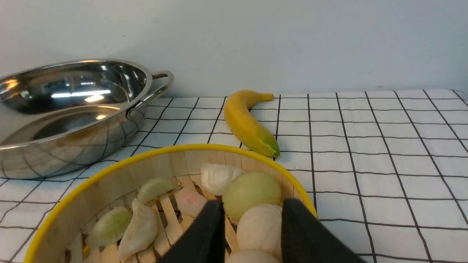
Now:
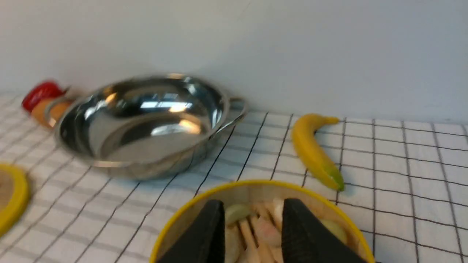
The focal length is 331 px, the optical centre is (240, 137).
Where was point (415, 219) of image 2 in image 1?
[356, 173]
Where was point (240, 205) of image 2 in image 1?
[160, 178]
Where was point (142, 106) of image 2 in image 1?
[52, 97]
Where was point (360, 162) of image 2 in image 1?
[296, 131]
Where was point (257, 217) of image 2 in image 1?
[180, 188]
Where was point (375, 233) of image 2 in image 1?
[315, 192]
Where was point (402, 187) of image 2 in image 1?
[340, 147]
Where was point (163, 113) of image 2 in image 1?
[78, 104]
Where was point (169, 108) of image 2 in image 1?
[84, 97]
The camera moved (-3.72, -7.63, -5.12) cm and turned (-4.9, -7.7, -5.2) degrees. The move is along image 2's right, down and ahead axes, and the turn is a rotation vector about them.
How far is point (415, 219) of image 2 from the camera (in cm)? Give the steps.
Same point in image 1: (356, 173)
Lens distortion: small
Without the rotation = (356, 173) rotated by (4.9, 7.7, 5.2) degrees = (405, 159)
Parallax in y = 159 - 219 = -60 px
Pixels from centre = 159 - 137 = 22 px
Depth = (focal length × move down - pixels from centre × move ahead) / parallax = (331 × (-7.63) - 22 × (-5.12)) / (-60) = (-2525.53 - (-112.64)) / (-60) = -2412.89 / (-60) = 40.2 cm
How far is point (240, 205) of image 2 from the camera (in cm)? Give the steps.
Same point in image 1: (160, 178)
Lens distortion: small
Without the rotation = (160, 178) rotated by (4.9, 7.7, 5.2) degrees = (204, 144)
Parallax in y = 144 - 205 = -61 px
Pixels from centre = 144 - 137 = 7 px
Depth = (focal length × move down - pixels from centre × move ahead) / parallax = (331 × (-7.63) - 7 × (-5.12)) / (-61) = (-2525.53 - (-35.84)) / (-61) = -2489.69 / (-61) = 40.8 cm
